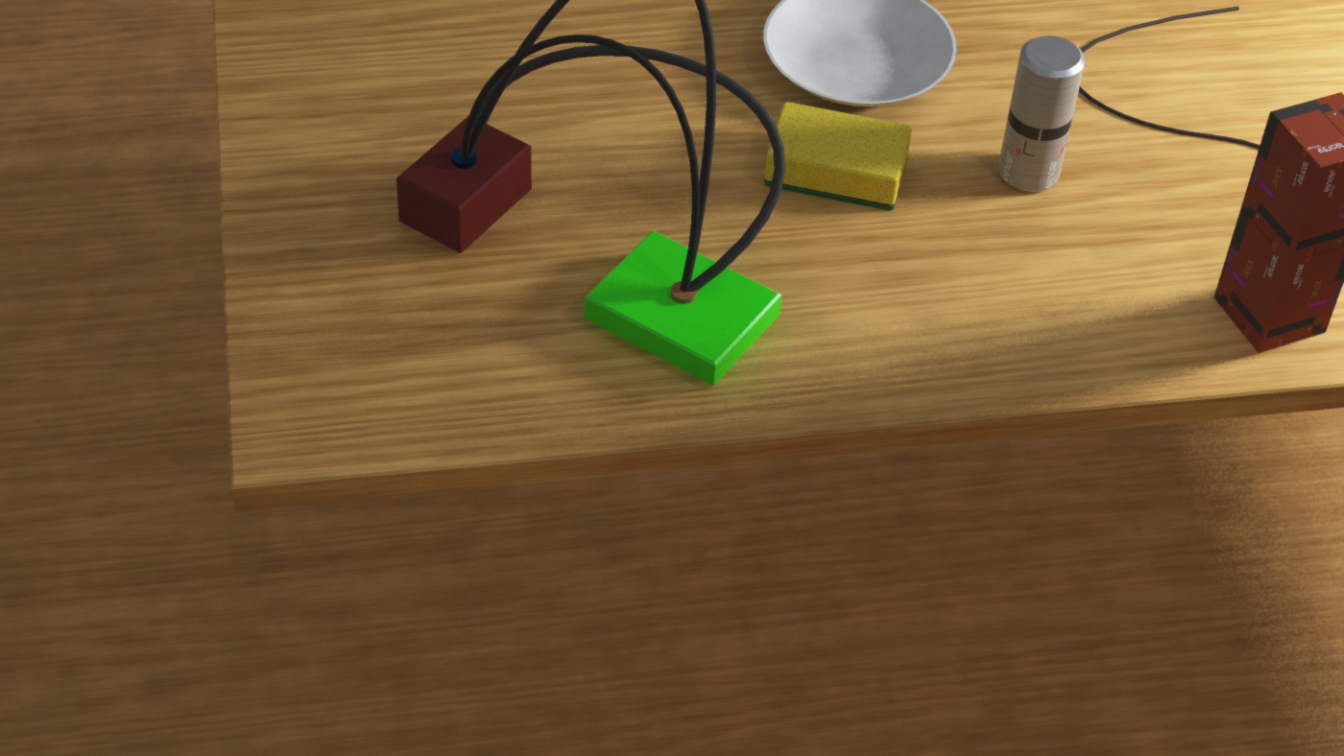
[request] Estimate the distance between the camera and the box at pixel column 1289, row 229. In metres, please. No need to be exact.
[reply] 1.8 m.
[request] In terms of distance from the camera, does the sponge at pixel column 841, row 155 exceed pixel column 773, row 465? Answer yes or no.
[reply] No.
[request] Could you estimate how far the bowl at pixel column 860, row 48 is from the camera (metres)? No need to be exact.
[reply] 2.1 m.
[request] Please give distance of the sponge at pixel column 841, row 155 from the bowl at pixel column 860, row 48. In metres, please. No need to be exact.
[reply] 0.2 m.
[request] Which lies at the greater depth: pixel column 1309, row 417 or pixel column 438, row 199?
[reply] Pixel column 1309, row 417.
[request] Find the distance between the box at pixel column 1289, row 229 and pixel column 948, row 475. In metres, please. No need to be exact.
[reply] 0.9 m.
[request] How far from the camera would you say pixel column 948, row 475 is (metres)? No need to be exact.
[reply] 2.7 m.
